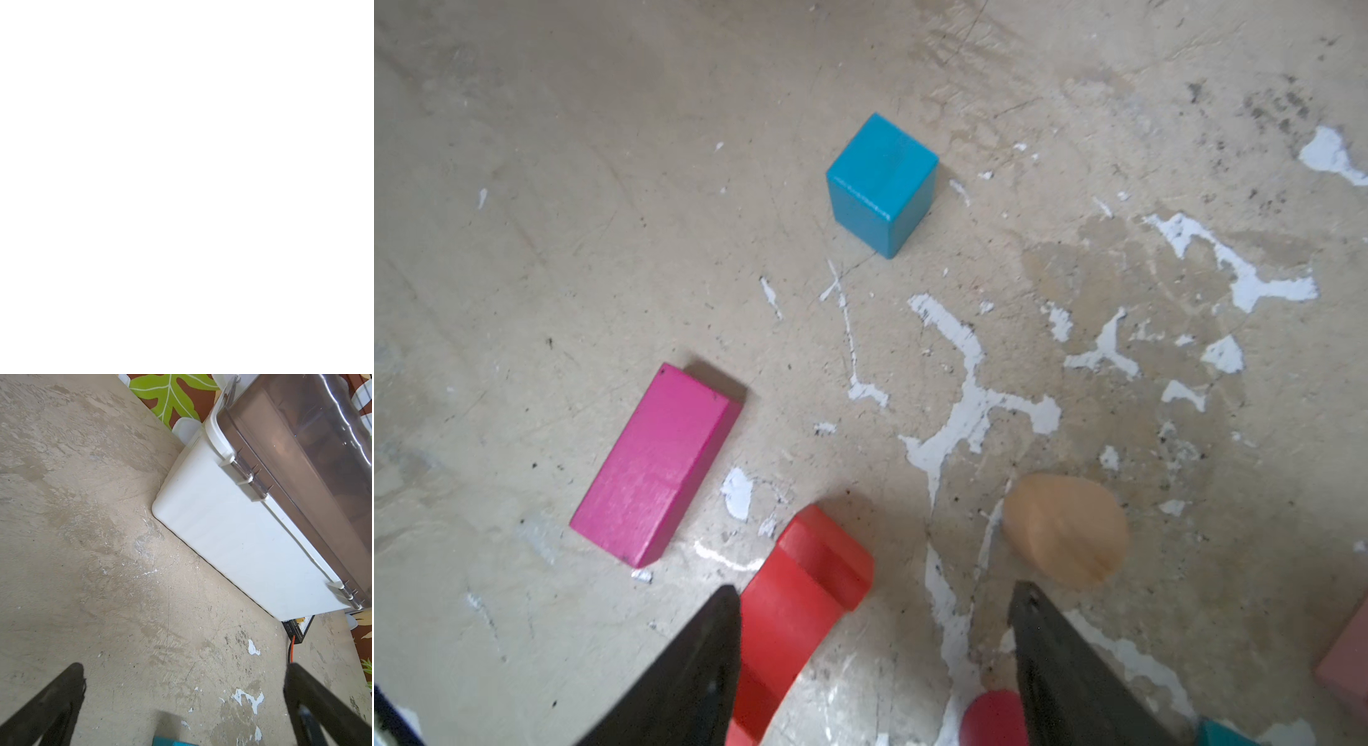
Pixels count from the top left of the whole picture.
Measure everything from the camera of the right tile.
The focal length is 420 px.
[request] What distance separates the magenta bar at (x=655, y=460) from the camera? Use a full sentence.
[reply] The distance from the camera to the magenta bar at (x=655, y=460) is 146 millimeters.
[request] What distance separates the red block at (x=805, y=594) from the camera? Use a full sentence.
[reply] The distance from the camera to the red block at (x=805, y=594) is 125 millimeters.
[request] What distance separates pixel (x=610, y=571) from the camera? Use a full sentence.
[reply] The distance from the camera to pixel (x=610, y=571) is 154 millimeters.
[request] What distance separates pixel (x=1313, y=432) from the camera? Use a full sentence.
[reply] The distance from the camera to pixel (x=1313, y=432) is 155 millimeters.
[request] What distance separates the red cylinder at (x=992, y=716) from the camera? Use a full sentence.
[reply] The distance from the camera to the red cylinder at (x=992, y=716) is 135 millimeters.
